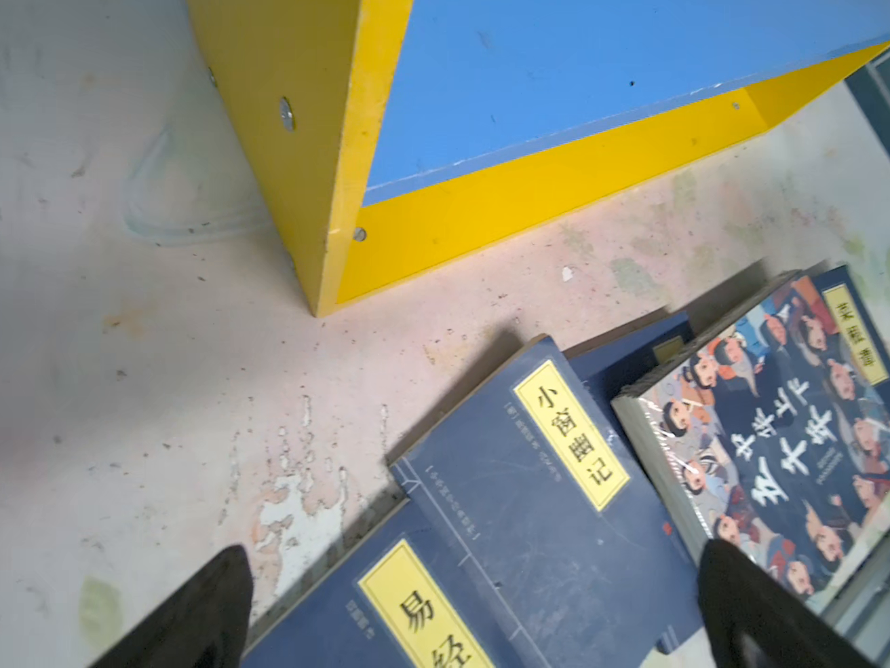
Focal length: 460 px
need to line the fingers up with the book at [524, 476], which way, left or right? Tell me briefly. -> To reach the book at [524, 476], the hand has to go right.
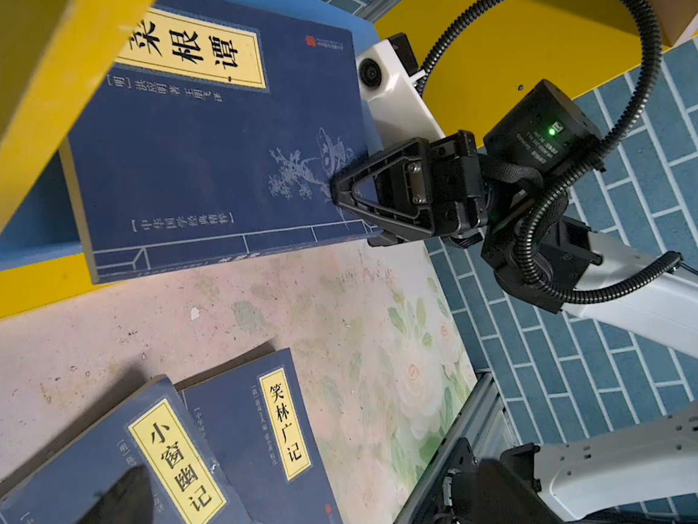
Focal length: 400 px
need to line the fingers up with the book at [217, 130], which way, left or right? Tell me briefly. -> To reach the book at [217, 130], the hand has to go left.
